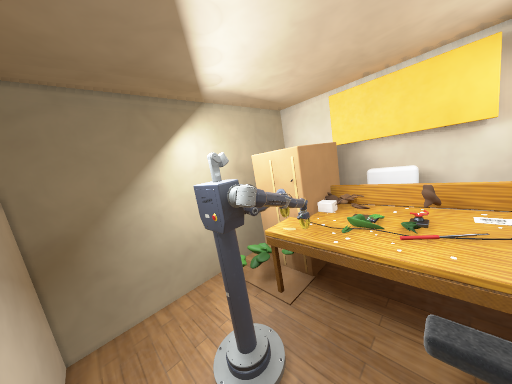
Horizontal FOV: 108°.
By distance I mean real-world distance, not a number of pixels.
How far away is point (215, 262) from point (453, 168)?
10.207 feet

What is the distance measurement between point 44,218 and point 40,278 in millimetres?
478

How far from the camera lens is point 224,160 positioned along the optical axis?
1183mm

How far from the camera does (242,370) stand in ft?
4.07

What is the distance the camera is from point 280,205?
1.32 m

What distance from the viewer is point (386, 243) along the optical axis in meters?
1.32

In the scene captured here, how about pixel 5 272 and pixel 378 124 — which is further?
pixel 378 124

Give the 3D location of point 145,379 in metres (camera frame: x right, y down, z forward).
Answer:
(-0.829, 1.407, 1.392)

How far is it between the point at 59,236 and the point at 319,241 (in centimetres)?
216.4

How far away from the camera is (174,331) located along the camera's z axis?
177.5 centimetres

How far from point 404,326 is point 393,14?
2351 mm

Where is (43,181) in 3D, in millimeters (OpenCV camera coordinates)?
(-1707, -84, 1489)

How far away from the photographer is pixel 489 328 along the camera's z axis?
1353 mm

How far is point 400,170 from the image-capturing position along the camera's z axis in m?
2.19

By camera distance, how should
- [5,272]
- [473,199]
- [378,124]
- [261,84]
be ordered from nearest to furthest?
[5,272] → [473,199] → [261,84] → [378,124]

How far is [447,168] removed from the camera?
214.0 centimetres

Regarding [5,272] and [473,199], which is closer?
[5,272]

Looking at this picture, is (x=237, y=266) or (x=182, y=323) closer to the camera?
(x=237, y=266)

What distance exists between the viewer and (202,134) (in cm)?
244.0

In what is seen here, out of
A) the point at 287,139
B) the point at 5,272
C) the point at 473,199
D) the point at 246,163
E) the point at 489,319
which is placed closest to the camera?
the point at 5,272

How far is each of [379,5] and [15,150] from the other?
2780 mm

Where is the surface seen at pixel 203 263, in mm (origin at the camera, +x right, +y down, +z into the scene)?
(-697, 949, 2460)

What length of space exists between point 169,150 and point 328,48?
1.90 meters
